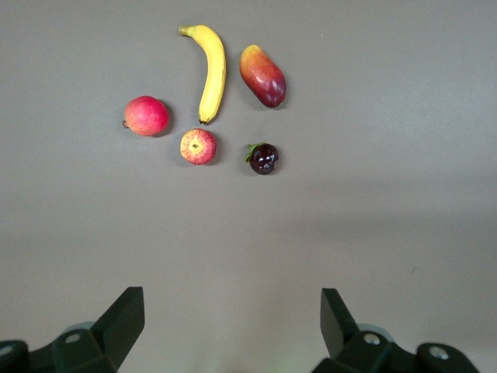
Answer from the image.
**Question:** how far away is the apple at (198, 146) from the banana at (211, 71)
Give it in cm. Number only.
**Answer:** 14.4

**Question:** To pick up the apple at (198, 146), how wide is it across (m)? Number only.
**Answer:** 0.066

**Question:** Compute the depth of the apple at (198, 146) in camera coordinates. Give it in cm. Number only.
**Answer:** 56.5

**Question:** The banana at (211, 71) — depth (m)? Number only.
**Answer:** 0.569

